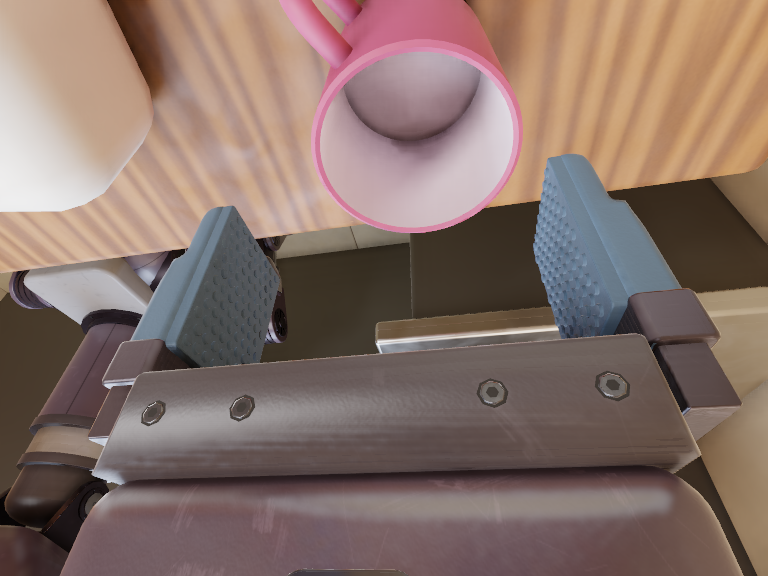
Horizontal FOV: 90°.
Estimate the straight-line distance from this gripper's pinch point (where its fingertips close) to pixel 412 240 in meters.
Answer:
0.620

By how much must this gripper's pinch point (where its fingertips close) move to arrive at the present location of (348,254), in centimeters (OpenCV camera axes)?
(-13.5, -10.5, 130.5)

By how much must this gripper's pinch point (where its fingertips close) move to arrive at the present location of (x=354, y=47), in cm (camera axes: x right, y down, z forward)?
(-1.4, -7.7, 2.6)

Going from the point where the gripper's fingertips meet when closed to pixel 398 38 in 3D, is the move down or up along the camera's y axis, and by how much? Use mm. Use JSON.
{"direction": "up", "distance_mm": 71}

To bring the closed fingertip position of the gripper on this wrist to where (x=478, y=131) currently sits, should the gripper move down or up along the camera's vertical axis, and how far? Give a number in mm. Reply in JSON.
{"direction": "up", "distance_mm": 69}

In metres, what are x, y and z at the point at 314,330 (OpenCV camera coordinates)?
(-0.225, 0.137, 1.244)

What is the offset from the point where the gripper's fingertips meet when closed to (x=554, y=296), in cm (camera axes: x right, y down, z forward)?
(4.8, 2.3, -1.7)

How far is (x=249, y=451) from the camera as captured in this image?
0.063m

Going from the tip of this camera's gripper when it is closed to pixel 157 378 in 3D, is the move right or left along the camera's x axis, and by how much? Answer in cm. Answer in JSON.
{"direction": "left", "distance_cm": 4.7}

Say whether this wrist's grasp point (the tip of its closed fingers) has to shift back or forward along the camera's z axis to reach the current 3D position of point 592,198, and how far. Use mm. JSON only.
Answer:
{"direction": "back", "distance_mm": 37}

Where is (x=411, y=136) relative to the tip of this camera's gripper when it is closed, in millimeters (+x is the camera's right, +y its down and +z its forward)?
(16, -81, 127)

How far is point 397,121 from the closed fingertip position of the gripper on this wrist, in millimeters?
148

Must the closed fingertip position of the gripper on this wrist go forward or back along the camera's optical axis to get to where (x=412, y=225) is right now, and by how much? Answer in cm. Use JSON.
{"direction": "forward", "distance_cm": 7.9}

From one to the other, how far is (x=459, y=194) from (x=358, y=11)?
10.3 cm

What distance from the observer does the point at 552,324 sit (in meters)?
0.519

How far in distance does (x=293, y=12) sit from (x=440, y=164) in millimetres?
118

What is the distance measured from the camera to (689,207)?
663mm

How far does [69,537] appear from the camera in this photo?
569 mm

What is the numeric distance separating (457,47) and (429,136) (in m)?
0.118

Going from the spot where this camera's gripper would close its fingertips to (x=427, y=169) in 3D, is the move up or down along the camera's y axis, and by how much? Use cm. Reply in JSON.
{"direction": "up", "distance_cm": 5.3}
